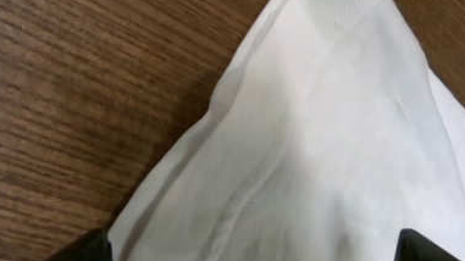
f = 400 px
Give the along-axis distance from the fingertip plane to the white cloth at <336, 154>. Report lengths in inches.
roughly 2.3 in
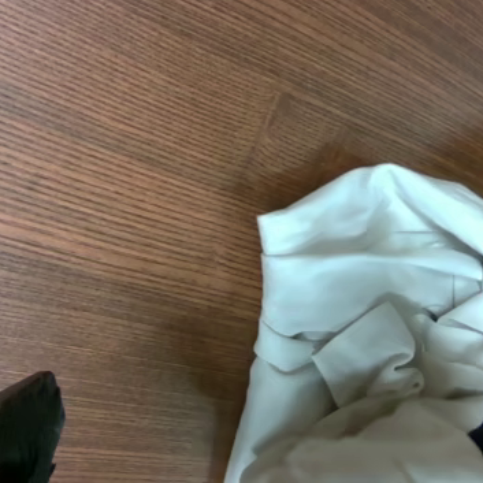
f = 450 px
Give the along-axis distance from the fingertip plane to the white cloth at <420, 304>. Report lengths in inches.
roughly 4.4 in
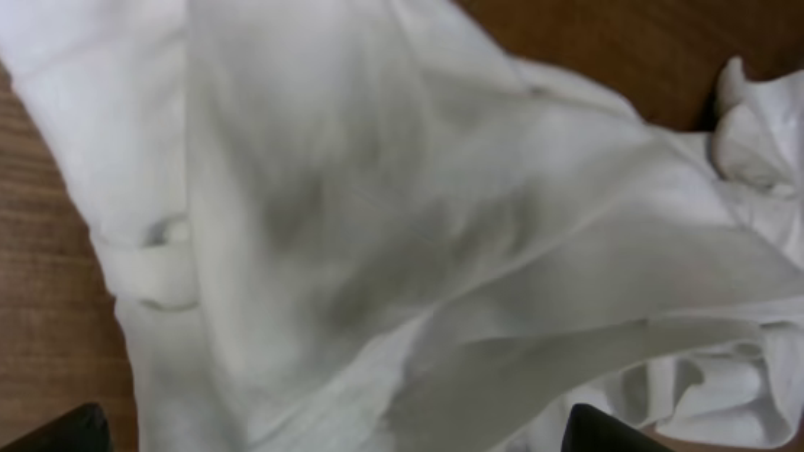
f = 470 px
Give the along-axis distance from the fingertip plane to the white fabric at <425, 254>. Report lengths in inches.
roughly 1.8 in
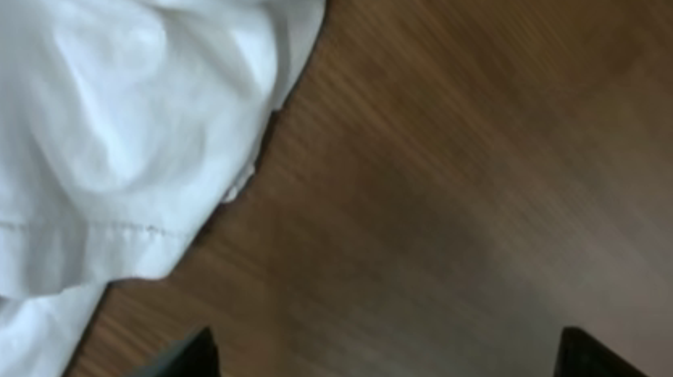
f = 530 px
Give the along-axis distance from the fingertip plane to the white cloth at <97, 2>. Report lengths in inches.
roughly 2.7 in
